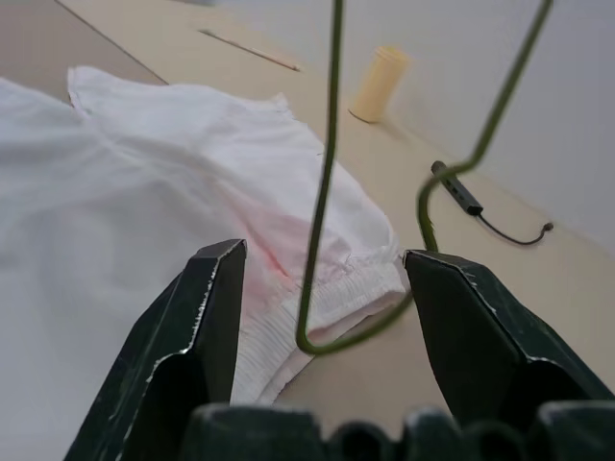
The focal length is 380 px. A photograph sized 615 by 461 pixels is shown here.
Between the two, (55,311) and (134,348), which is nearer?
(134,348)

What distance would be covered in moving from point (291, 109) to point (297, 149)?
0.138 meters

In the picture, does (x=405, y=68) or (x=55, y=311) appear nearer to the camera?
(x=55, y=311)

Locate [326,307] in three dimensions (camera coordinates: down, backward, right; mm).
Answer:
(46, -221, 13)

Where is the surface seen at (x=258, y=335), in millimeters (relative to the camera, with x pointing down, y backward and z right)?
(55, -194, -22)

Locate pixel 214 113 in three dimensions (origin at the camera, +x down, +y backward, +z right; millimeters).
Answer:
(-117, -387, -90)

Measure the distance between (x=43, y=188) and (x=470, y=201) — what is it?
0.411 metres

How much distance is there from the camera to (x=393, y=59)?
51.7cm

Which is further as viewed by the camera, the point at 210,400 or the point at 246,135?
the point at 246,135

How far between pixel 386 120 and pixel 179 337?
23.28 inches

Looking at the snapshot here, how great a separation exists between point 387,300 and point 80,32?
500mm

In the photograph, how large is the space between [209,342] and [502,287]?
54 millimetres

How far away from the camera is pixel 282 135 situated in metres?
0.403

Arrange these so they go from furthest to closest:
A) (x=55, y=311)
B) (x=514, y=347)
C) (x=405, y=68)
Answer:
(x=405, y=68) > (x=55, y=311) > (x=514, y=347)

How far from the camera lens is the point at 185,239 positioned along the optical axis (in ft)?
0.718

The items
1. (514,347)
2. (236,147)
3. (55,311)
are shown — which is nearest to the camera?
(514,347)

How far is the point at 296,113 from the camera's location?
507mm

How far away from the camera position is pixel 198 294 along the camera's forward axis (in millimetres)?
68

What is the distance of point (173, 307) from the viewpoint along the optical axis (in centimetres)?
6.6

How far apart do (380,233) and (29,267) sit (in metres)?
0.216

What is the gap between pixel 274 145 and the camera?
0.384 meters

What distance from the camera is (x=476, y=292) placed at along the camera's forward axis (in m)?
0.070

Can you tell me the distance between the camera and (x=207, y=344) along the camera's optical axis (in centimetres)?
6.3
